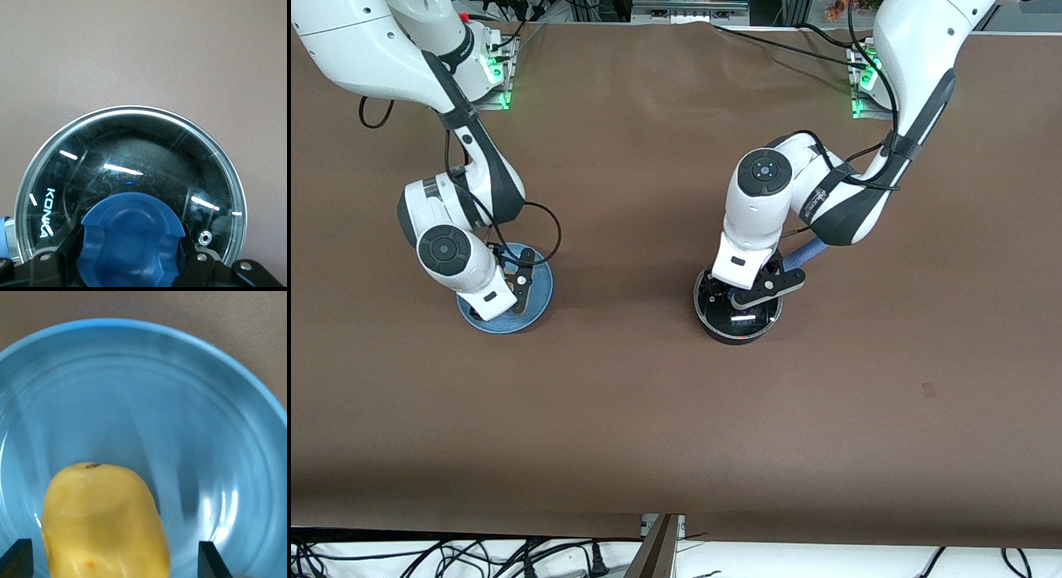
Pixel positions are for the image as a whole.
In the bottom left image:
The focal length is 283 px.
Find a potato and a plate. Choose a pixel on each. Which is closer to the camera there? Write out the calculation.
Potato: pixel (106, 542), depth ≈ 11.7 cm
Plate: pixel (229, 450), depth ≈ 14.3 cm
Compare the depths: 11.7 < 14.3
Answer: potato
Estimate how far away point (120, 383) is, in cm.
14.0
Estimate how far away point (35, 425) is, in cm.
15.6
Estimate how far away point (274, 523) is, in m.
0.148
